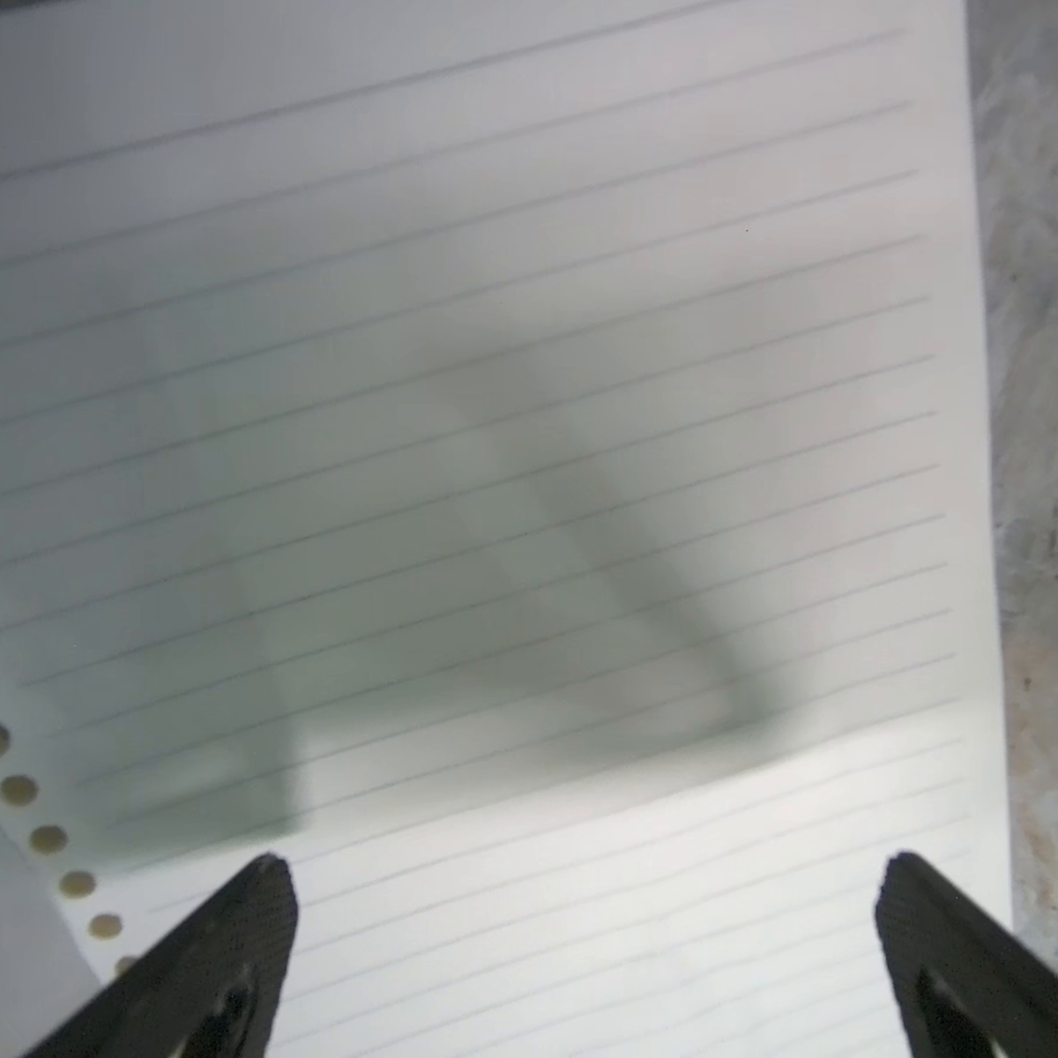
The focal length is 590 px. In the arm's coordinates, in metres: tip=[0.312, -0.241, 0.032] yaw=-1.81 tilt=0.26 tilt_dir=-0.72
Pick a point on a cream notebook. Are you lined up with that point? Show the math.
Cream notebook: pixel (375, 402)
Where the gripper would land: (571, 774)
Gap right in the image ≈ -0.032 m
Gap up in the image ≈ 0.068 m
Image right, in the arm's axes = (cos(yaw), sin(yaw)) = (cos(-1.81), sin(-1.81)) = (-0.237, -0.972)
Image up, in the arm's axes = (-sin(yaw), cos(yaw)) = (0.972, -0.237)
Move = gap right * image right + gap up * image up = -0.032 * (-0.237, -0.972) + 0.068 * (0.972, -0.237) = (0.074, 0.015) m
Target = tip + move = (0.312, -0.241) + (0.074, 0.015) = (0.386, -0.226) m
Distance to move = sqrt(0.074^2 + 0.015^2) = 0.076 m
Lined up (within 0.02 m)? 0.076 >= 0.02, so no
